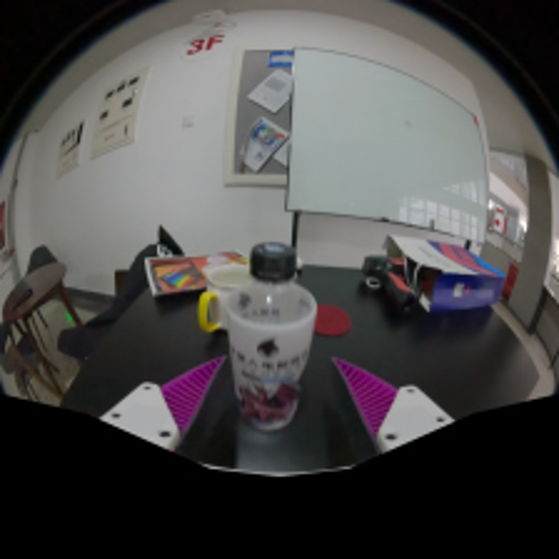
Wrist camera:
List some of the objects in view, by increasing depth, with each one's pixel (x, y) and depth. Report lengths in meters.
1. white cup: [270, 328], 0.128 m
2. white cup: [223, 280], 0.356 m
3. red round coaster: [333, 320], 0.382 m
4. black handheld device: [390, 273], 0.483 m

